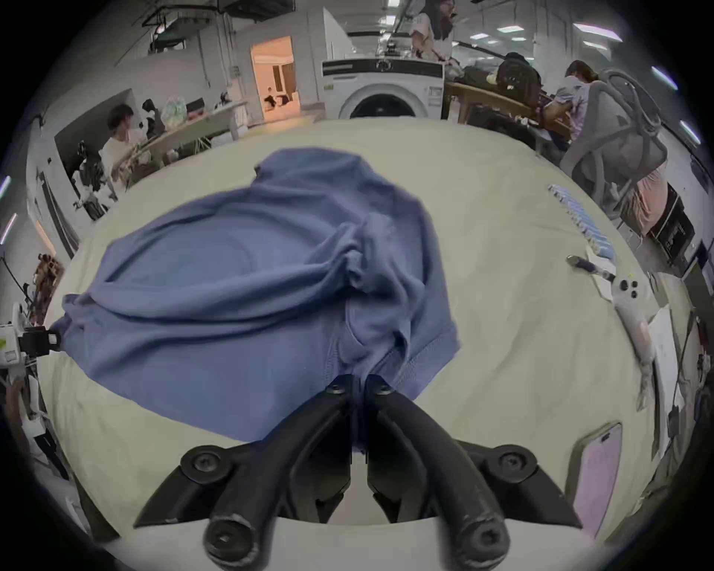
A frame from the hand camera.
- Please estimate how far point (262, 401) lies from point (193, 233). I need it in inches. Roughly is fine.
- 9 in.
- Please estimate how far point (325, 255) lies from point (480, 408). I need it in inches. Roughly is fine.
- 6 in.
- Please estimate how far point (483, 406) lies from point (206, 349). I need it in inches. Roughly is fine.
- 8 in.
